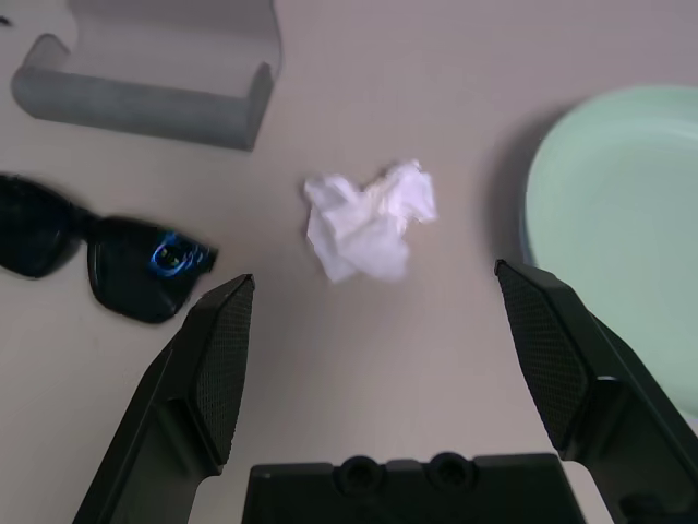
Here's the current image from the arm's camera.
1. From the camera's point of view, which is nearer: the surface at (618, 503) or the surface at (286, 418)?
The surface at (618, 503)
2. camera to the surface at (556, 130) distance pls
9.4 inches
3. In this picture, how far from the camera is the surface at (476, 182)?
10.1 inches
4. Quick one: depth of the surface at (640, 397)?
2.7 inches
